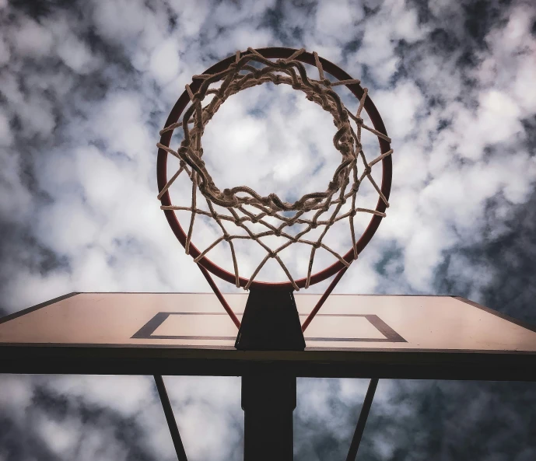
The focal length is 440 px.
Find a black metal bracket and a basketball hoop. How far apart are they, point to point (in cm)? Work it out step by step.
Black metal bracket: at (270, 323), depth ≈ 84.2 cm
Basketball hoop: at (274, 204), depth ≈ 82.5 cm
Gap in the image plane ≈ 22.6 cm
Depth gap = 84.2 - 82.5 = 1.7 cm
Distance = sqrt(gap in the image plane^2 + depth gap^2) = sqrt(22.6^2 + 1.7^2) = 22.7 cm
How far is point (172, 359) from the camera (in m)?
0.839
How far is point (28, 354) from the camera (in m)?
0.857
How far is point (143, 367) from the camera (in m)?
0.846
